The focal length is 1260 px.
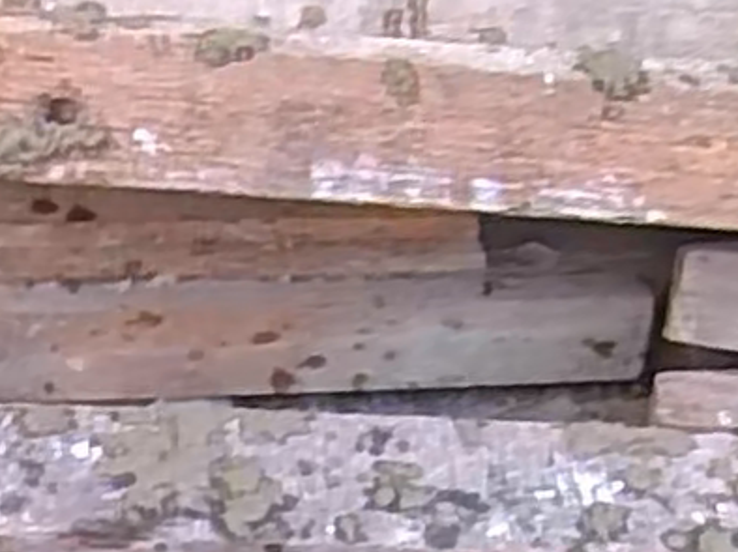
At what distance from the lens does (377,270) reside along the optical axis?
778 mm

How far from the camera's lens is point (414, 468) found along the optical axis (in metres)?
0.619

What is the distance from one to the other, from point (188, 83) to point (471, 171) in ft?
0.430

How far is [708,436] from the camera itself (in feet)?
2.145

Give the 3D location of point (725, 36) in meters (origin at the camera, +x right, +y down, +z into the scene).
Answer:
(0.195, -0.131, 0.710)

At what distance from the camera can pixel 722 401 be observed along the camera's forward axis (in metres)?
0.665

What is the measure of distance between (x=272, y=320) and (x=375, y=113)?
0.728ft

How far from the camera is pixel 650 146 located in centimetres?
58.0

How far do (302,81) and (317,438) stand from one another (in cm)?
17.9

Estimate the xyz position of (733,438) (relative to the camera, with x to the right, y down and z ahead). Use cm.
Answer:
(18.7, 8.4, 65.7)

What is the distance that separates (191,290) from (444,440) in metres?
0.207

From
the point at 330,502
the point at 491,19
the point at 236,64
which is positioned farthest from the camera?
the point at 491,19

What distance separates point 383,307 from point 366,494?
0.187 m

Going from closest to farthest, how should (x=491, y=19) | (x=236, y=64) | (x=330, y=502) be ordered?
(x=236, y=64), (x=330, y=502), (x=491, y=19)

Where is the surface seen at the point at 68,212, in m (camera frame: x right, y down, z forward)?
(-0.176, -0.037, 0.734)

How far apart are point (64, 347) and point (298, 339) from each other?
0.455 feet

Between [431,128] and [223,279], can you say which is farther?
[223,279]

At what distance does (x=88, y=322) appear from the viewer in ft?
2.374

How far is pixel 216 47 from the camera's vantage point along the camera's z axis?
54.0cm

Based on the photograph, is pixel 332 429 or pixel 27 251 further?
pixel 27 251

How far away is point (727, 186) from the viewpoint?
590 millimetres

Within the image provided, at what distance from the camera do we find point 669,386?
2.184 ft

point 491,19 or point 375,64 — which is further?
point 491,19
